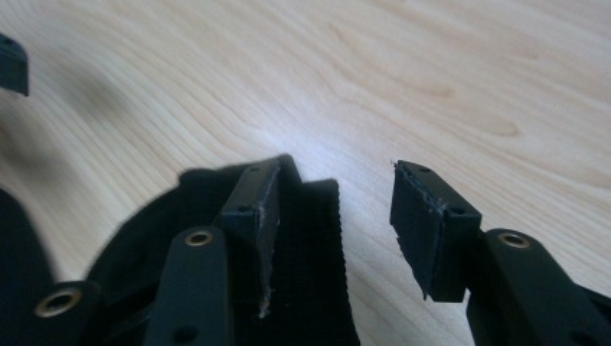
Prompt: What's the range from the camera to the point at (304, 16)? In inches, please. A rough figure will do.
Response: Roughly 9 inches

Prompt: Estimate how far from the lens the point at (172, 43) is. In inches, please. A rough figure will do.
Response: Roughly 9 inches

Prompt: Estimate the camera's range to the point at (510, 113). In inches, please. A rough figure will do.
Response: Roughly 7 inches

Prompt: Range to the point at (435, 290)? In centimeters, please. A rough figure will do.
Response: Roughly 8 centimeters

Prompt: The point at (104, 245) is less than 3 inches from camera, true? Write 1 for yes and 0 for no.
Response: 0

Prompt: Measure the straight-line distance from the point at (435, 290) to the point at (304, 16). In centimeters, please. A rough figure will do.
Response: Roughly 21 centimeters

